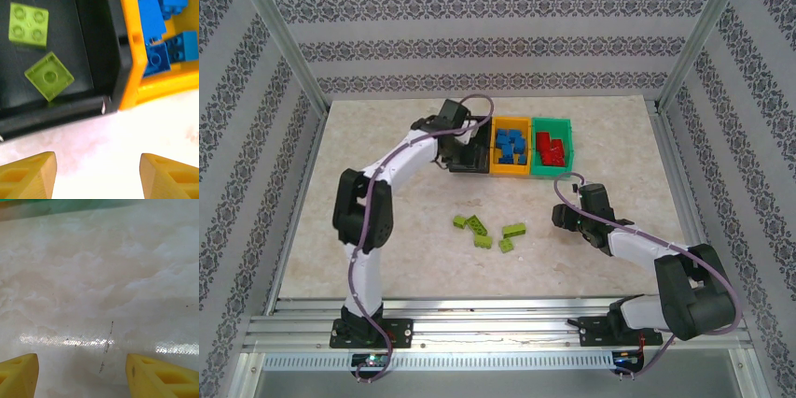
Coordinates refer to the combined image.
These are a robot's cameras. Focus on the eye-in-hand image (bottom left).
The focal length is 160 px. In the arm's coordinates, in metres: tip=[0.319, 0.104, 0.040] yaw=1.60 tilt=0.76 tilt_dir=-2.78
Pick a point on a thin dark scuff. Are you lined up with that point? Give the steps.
Thin dark scuff: at (108, 344)
Spot straight below the gripper: (93, 357)
Gap right in the picture ~ 0.011 m
Gap up in the picture ~ 0.010 m
Picture right, in the arm's axes = (cos(yaw), sin(yaw)) = (cos(1.60), sin(1.60)) = (-0.029, 1.000)
Picture up, in the arm's axes = (-sin(yaw), cos(yaw)) = (-1.000, -0.029)
Move = gap right * picture right + gap up * picture up = 0.011 * (-0.029, 1.000) + 0.010 * (-1.000, -0.029) = (-0.010, 0.011) m
Target = tip + move = (0.319, 0.104) + (-0.010, 0.011) = (0.309, 0.115) m
Distance to move = sqrt((-0.010)**2 + 0.011**2) = 0.015 m
Lined up (within 0.02 m)? 0.015 < 0.02, so yes
